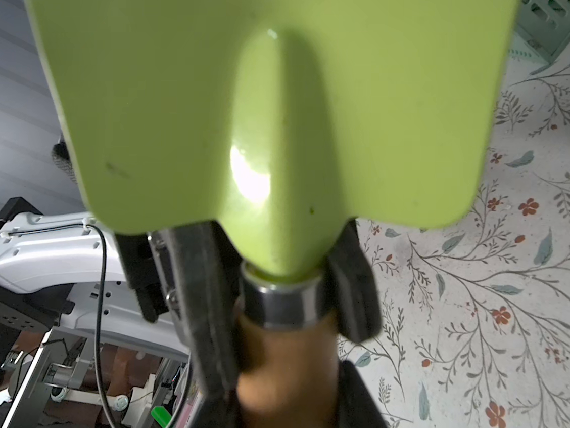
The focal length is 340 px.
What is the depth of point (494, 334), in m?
0.303
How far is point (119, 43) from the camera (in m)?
0.050
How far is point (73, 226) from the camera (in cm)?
34.1
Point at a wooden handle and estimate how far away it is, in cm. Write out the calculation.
Location: (281, 385)
Edges: (239, 402), (336, 402)
Size in the image = 336 − 239 = 97 px
True size ≈ 2.1 cm
Distance from the camera = focal length × true size ÷ size in the image = 340 × 2.1 ÷ 97 = 7.4 cm
